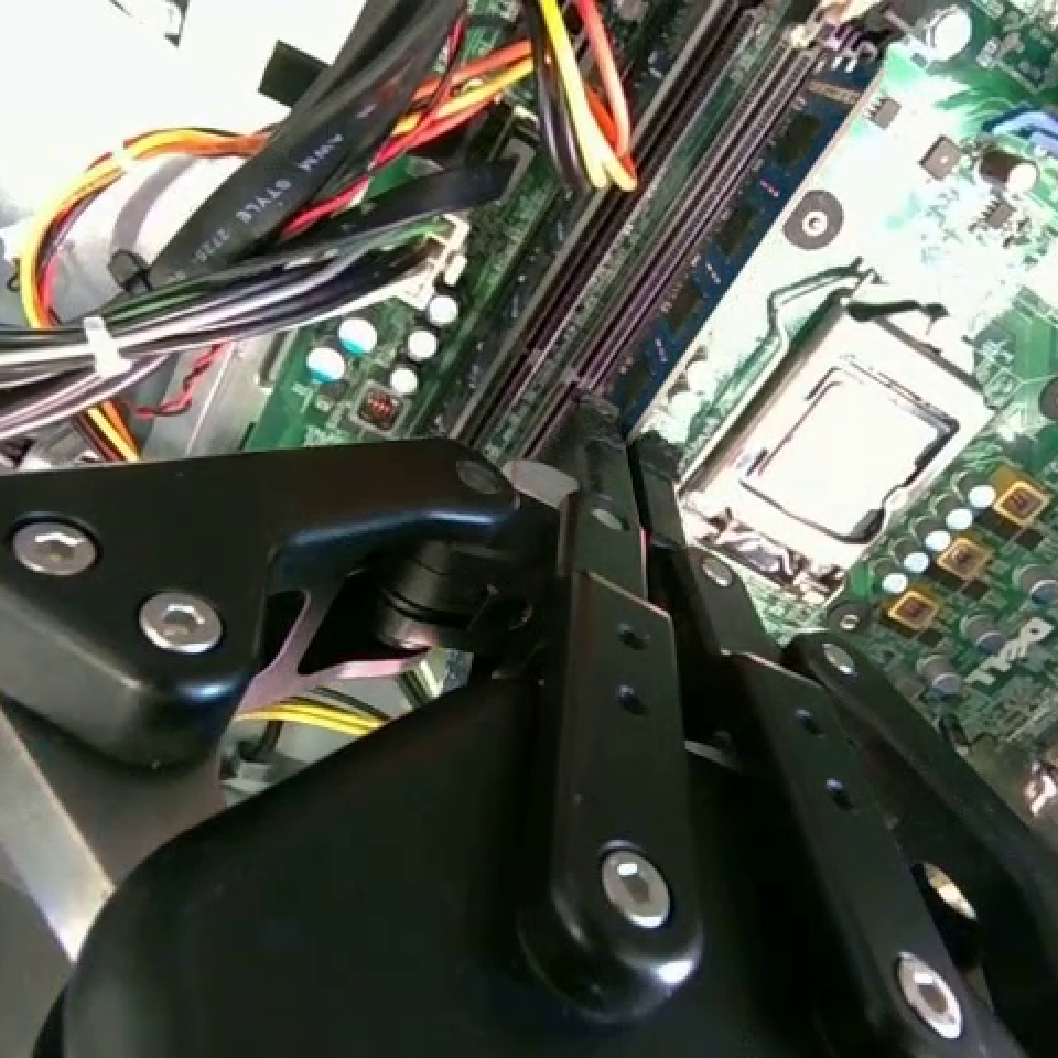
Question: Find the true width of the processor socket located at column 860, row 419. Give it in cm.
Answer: 5.5 cm

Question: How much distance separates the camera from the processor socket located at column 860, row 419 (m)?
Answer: 0.193 m

